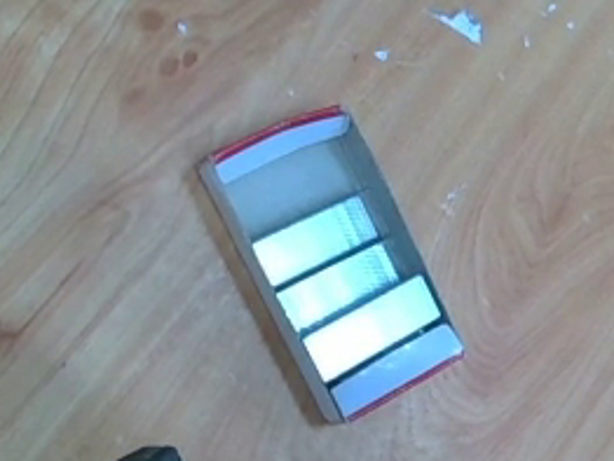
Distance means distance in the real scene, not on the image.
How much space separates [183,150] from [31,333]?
5.3 centimetres

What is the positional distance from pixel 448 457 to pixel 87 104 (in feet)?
0.39

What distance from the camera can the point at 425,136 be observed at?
24.5 cm

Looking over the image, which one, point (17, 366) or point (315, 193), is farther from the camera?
point (315, 193)

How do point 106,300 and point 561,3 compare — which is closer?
point 106,300

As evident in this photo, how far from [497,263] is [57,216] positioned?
0.366 ft

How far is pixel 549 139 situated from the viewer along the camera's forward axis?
0.856 feet

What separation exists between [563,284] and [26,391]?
0.14m

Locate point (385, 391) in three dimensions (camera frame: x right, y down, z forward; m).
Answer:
(0.019, 0.038, 0.215)

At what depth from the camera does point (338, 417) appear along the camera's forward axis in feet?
0.69

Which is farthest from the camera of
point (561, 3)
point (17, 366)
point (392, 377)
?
point (561, 3)

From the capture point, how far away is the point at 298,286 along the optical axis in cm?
21.5

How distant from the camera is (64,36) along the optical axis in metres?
0.21

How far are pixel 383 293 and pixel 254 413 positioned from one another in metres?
0.04

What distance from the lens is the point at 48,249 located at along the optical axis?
204 millimetres

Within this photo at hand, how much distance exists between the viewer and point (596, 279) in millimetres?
258

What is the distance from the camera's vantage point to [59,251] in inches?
8.04

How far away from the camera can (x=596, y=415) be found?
0.814 ft

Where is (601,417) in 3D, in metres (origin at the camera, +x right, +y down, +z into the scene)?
(0.083, 0.053, 0.249)

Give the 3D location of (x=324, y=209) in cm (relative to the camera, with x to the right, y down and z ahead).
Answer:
(0.5, -0.5, 22.4)

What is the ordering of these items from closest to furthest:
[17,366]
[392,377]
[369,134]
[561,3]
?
[17,366] → [392,377] → [369,134] → [561,3]

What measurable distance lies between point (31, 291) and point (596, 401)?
0.15 m

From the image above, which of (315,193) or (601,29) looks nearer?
(315,193)
